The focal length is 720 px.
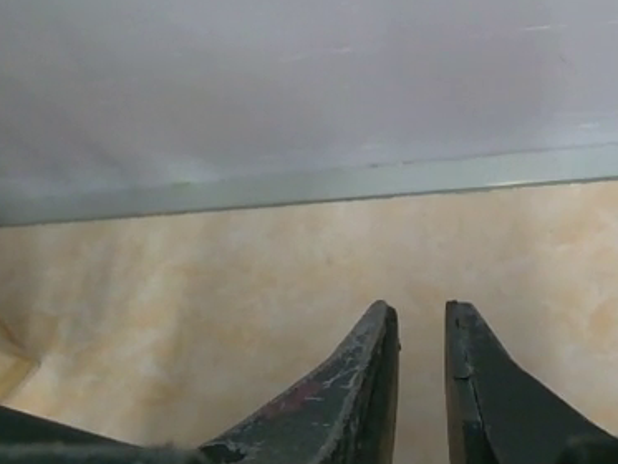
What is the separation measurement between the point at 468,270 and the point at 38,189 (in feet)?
1.123

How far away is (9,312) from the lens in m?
0.528

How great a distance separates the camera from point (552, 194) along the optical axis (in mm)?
389

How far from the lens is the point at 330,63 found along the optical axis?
0.391 meters

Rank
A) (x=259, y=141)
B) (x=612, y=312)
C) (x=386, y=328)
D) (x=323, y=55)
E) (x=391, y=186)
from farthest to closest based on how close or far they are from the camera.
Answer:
(x=259, y=141) → (x=391, y=186) → (x=323, y=55) → (x=612, y=312) → (x=386, y=328)

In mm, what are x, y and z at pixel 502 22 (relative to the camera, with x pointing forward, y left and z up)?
(337, -94, 102)

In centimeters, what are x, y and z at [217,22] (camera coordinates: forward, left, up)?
(37.7, 4.5, 10.7)

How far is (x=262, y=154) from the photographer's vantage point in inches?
19.07

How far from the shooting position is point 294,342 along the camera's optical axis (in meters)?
0.424

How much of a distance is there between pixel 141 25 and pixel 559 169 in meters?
0.241

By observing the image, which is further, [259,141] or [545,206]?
[259,141]

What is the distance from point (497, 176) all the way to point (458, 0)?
0.397 ft

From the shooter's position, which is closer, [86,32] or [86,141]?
[86,32]

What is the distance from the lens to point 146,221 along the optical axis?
0.510 metres

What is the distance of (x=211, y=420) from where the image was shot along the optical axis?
1.400ft

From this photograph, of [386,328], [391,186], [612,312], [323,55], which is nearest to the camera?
[386,328]

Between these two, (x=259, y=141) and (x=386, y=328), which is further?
(x=259, y=141)

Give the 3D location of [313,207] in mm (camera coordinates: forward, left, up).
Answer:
(455, -5, 15)

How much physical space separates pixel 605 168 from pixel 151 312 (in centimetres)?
29.2

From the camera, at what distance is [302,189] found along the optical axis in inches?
18.65

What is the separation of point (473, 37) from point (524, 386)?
28.7 cm

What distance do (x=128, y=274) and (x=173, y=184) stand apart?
0.232ft

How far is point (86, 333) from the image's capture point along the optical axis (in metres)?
0.492
